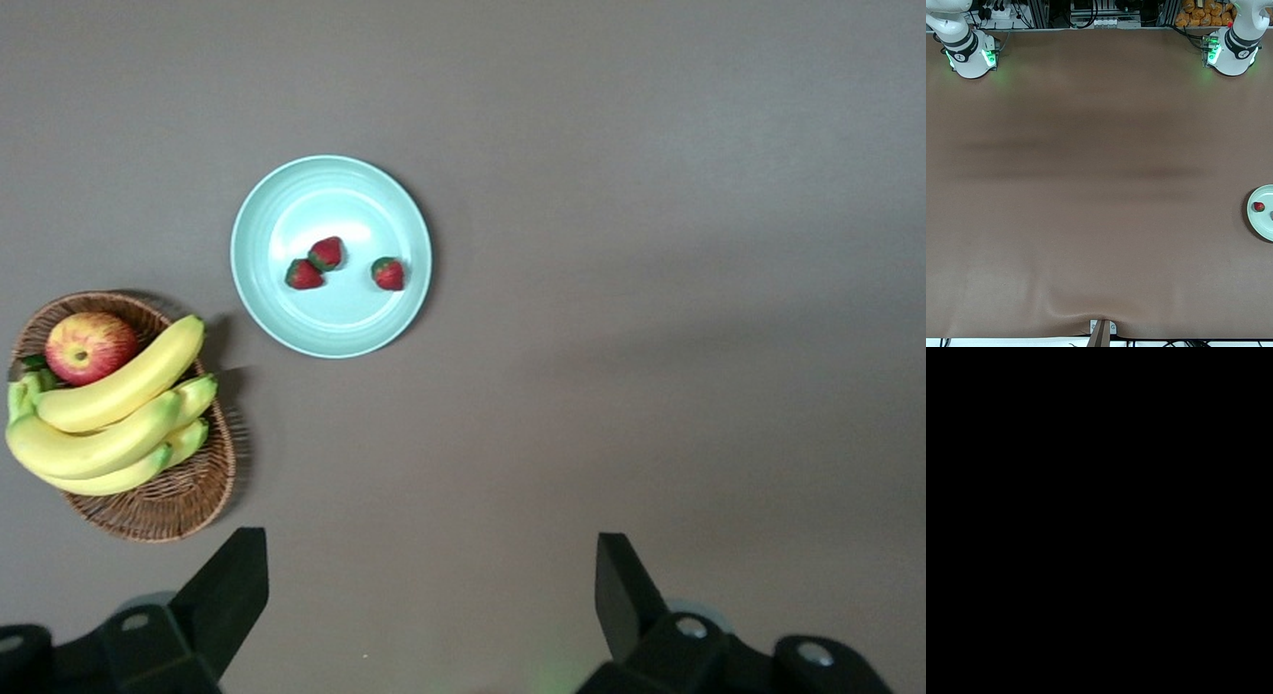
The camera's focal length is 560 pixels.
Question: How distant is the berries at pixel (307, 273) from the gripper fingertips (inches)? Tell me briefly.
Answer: The gap is 17.1 inches.

